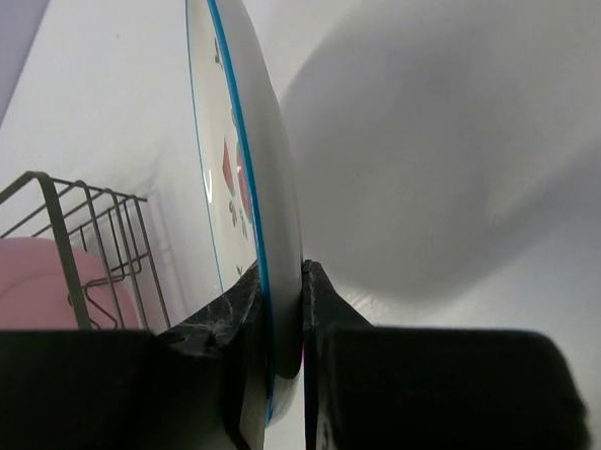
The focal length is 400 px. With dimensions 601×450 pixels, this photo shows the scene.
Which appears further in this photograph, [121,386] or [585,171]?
[585,171]

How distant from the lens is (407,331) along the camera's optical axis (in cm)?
3.4

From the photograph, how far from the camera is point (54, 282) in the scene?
34.1cm

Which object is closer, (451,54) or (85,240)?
(451,54)

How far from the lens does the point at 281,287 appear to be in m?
0.11

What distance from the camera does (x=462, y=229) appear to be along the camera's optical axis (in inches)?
9.75

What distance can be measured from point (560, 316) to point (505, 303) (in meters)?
0.03

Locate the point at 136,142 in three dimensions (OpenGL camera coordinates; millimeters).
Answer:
(-174, 88, -422)

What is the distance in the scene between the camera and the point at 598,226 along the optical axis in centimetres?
21.7

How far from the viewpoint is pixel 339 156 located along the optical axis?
0.29m

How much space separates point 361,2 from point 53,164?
1.443 feet

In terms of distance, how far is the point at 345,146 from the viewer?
0.945 ft

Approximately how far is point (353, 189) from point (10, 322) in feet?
0.92

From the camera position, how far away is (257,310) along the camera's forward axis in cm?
9.6

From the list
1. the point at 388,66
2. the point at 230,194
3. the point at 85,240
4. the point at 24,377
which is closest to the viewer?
the point at 24,377

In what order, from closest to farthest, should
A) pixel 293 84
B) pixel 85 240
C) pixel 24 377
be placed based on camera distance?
pixel 24 377 < pixel 293 84 < pixel 85 240

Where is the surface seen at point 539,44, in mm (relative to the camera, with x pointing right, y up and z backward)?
(138, 105, -225)

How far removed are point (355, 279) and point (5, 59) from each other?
54.9cm

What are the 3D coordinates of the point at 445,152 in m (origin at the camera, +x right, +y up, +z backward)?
(0.093, 0.046, -0.252)

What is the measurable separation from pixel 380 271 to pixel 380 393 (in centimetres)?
25.5

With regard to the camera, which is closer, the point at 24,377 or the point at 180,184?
the point at 24,377

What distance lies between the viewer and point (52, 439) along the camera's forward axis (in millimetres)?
29

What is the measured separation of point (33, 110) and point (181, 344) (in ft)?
1.97
